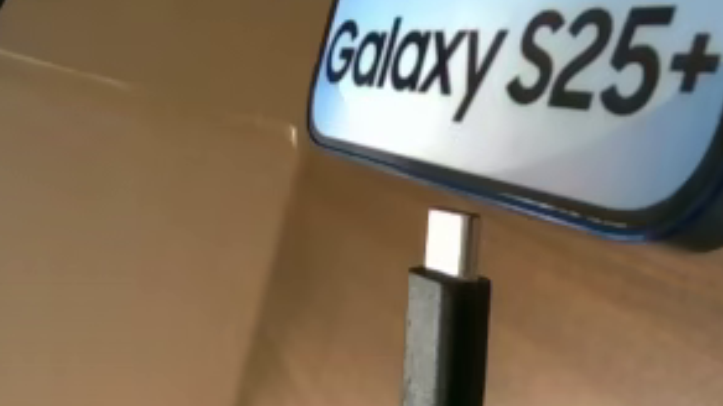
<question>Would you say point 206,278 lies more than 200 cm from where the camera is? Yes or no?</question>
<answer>no</answer>
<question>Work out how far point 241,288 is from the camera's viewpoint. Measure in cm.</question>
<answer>88.6 cm</answer>
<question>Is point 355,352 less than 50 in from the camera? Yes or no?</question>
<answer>yes</answer>
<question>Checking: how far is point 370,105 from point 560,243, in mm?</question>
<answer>393 mm</answer>
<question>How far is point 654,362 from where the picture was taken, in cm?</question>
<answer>38.6 cm</answer>
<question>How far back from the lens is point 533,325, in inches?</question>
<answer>18.8 in</answer>
